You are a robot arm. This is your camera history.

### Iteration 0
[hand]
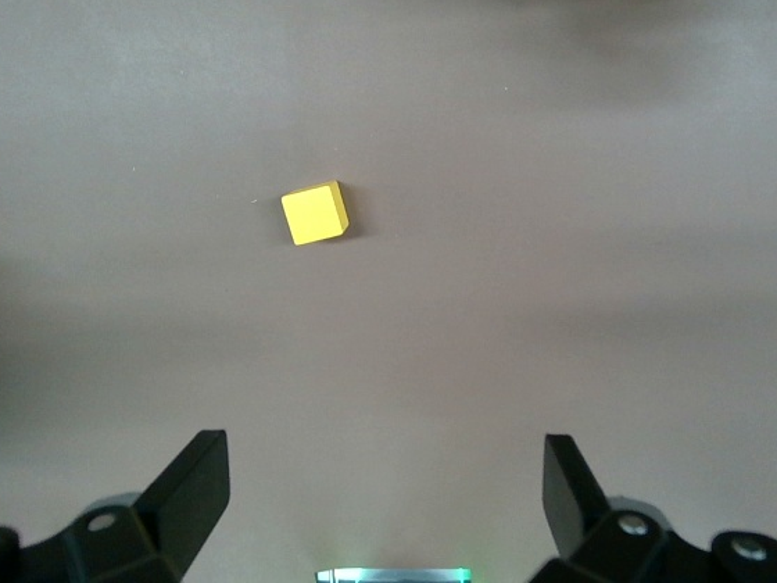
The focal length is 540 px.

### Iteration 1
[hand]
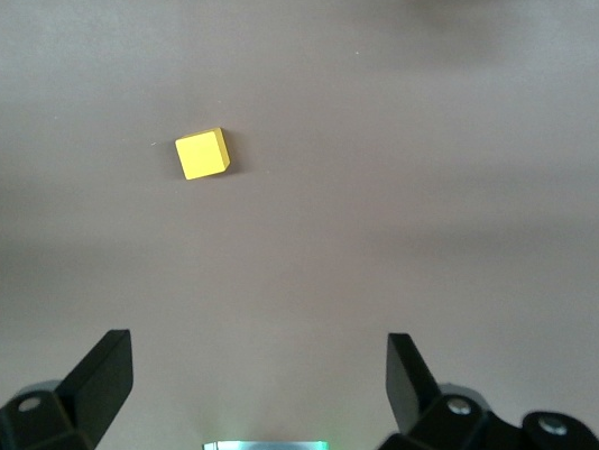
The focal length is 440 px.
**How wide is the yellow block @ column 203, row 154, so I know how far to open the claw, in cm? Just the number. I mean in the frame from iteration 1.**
5.8

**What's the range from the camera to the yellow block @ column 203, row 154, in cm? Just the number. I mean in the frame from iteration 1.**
51.4

